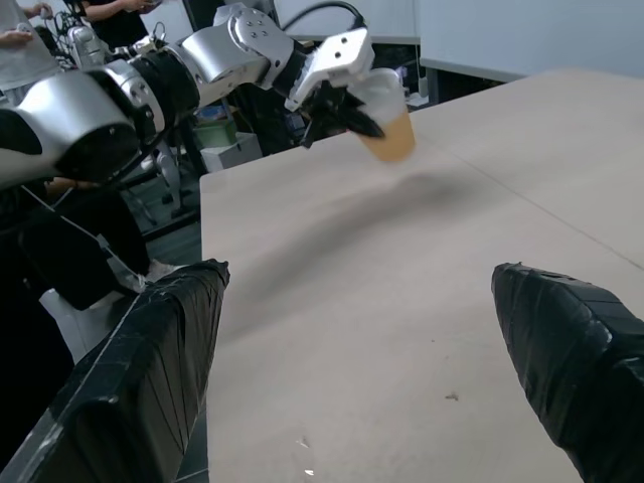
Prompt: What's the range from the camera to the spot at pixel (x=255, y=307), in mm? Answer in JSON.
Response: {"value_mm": 382}

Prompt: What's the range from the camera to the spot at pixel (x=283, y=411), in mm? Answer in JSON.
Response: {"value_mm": 288}

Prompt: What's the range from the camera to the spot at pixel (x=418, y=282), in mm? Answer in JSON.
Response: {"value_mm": 364}

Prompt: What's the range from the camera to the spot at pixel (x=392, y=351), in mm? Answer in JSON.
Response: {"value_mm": 308}

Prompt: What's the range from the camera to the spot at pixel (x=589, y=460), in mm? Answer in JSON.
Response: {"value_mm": 66}

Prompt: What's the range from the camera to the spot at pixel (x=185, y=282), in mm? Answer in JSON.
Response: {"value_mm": 82}

